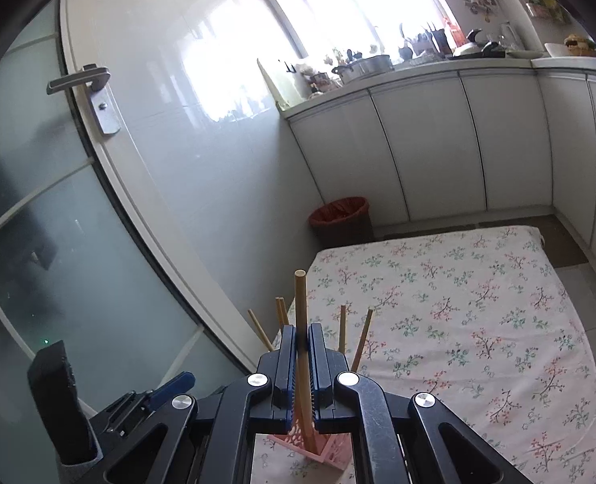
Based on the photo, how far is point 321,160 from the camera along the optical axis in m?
1.110

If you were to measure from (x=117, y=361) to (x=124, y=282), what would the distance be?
0.125 meters

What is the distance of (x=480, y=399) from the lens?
0.211 m

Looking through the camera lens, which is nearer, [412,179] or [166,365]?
[166,365]

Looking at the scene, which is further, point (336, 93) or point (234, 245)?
point (336, 93)

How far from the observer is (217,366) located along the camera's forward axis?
0.428m

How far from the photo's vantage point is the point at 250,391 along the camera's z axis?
0.221 feet

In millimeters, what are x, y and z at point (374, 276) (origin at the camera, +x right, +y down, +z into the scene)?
(171, 74, 527)

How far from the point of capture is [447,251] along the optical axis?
0.482 m

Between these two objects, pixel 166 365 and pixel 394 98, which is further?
pixel 394 98

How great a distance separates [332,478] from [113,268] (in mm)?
437

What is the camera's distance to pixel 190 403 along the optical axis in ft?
0.190

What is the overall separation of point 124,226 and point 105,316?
0.146 m

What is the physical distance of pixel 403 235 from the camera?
3.761 feet

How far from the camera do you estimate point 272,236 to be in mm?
844

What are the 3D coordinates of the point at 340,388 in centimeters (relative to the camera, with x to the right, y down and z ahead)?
(1.4, 4.7, 6.8)

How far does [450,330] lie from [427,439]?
37.4 centimetres
